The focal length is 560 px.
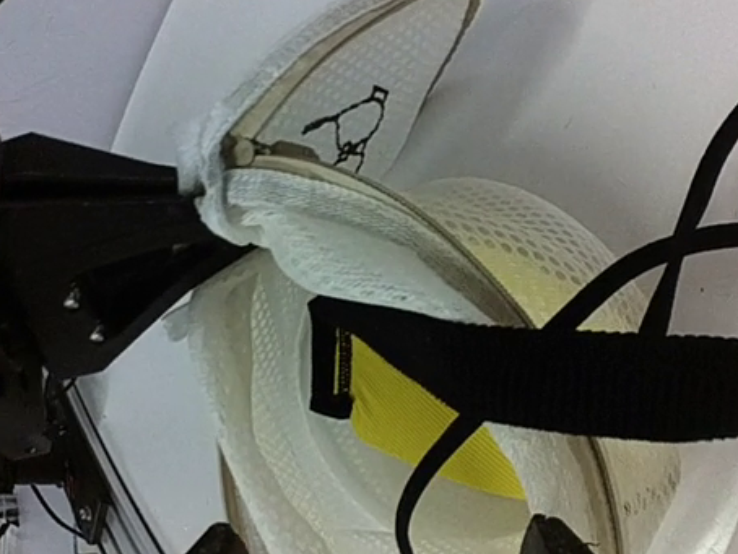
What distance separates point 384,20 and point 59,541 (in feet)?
2.124

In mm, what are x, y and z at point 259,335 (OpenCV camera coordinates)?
(-37, 20, 185)

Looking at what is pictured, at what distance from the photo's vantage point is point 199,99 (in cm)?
44.3

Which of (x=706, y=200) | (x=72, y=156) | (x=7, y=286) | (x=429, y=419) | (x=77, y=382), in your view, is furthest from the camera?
(x=77, y=382)

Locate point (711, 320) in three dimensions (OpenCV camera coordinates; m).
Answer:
(0.120, 0.016, 0.171)

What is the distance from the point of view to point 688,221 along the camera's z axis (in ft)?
0.592

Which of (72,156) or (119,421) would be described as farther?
(119,421)

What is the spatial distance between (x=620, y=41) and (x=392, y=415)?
183 millimetres

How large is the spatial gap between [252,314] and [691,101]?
0.181 m

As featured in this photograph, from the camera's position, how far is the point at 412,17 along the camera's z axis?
6.66 inches

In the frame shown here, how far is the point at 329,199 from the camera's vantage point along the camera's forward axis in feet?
0.443

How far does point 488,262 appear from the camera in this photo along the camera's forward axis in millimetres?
154

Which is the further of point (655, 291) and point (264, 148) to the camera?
point (655, 291)

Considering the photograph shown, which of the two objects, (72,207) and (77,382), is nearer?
(72,207)

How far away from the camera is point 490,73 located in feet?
0.816

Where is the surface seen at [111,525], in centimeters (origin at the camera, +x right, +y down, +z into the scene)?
(-22.9, 22.0, 42.8)

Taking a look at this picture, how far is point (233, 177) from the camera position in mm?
144

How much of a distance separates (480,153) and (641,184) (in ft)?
0.255

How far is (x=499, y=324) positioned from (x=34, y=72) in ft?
1.890

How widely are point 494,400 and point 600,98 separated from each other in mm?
162

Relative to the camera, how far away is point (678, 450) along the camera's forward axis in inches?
6.70

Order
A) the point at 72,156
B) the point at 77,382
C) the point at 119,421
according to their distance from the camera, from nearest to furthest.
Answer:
the point at 72,156 → the point at 119,421 → the point at 77,382

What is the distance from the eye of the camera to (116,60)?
539 mm
